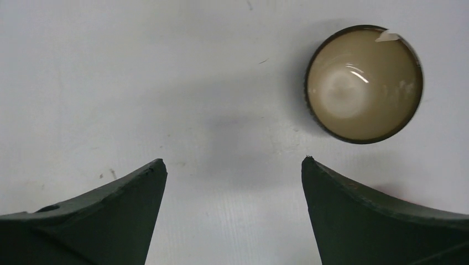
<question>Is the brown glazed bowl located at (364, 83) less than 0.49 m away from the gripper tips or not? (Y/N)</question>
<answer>Y.</answer>
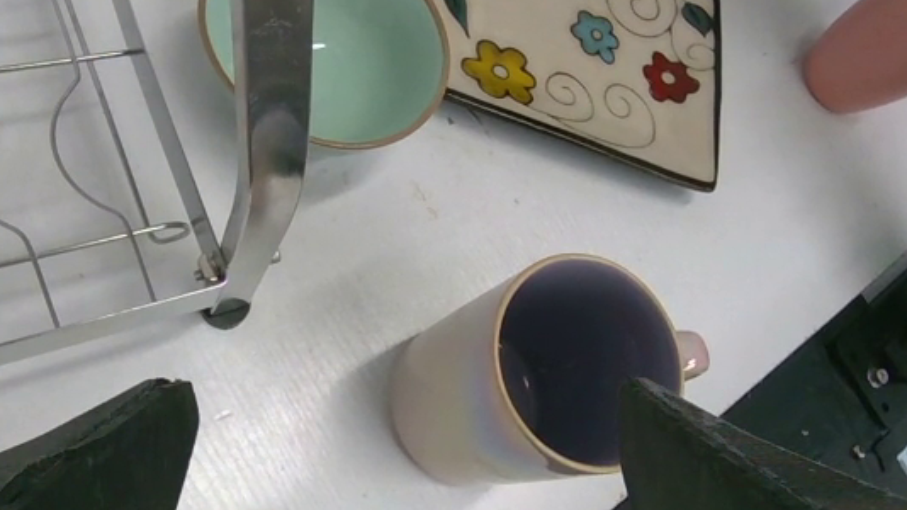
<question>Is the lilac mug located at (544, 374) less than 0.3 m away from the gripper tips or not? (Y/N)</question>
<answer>Y.</answer>
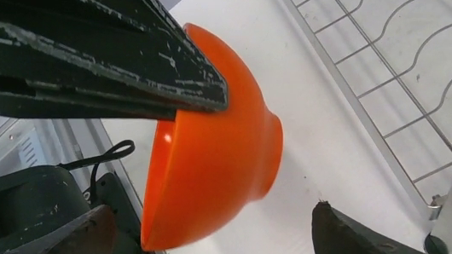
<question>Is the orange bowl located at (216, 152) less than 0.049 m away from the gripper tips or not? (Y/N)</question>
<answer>Y.</answer>
